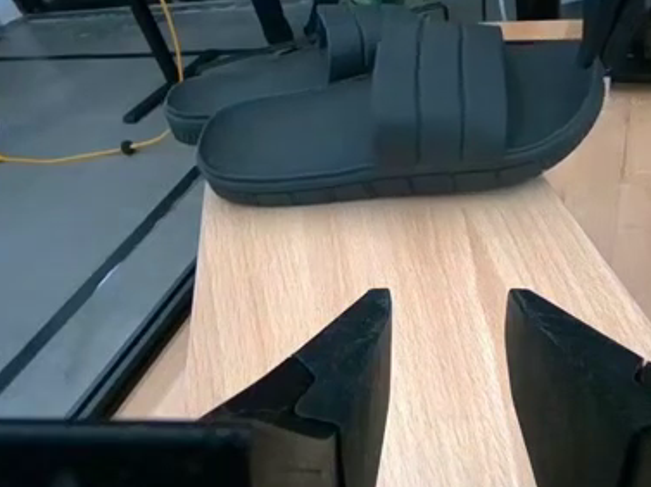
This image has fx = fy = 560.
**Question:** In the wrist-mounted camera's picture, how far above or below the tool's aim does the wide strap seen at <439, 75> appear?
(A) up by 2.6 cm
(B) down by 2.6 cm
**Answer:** A

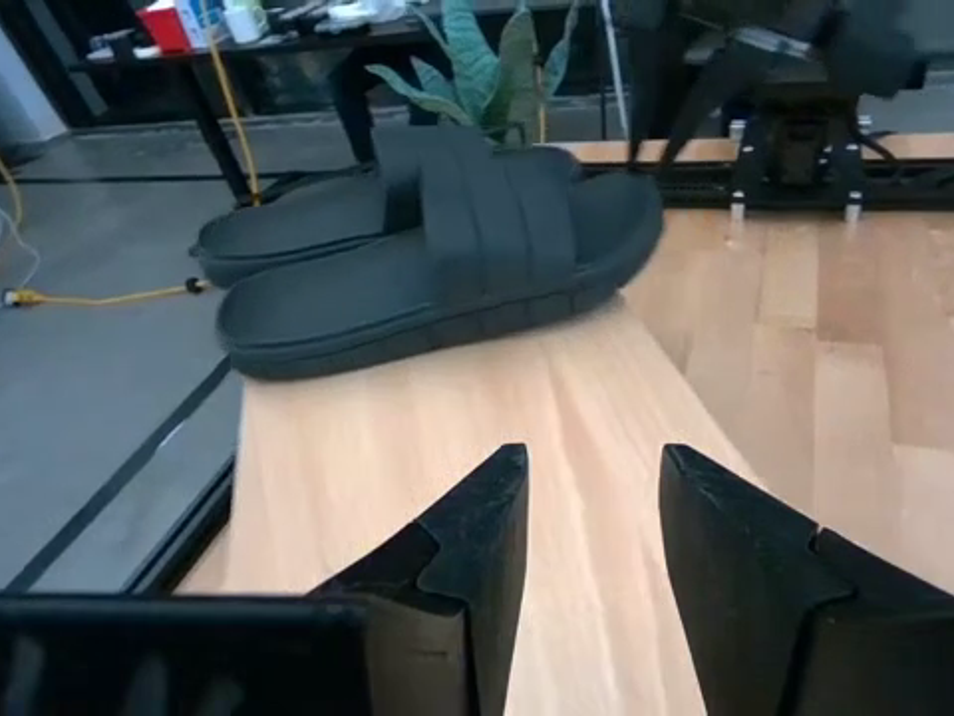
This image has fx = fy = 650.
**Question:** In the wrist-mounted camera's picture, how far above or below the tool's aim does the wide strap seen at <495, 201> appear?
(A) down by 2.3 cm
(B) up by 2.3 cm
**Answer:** B

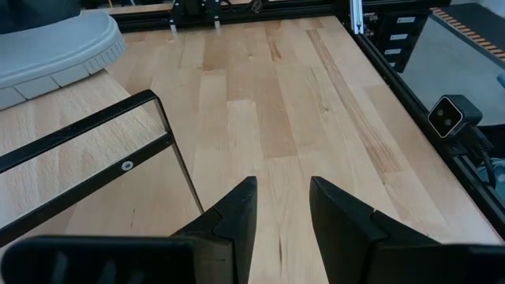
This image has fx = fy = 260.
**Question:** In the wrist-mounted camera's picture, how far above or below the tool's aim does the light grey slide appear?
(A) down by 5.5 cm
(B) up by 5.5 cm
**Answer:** B

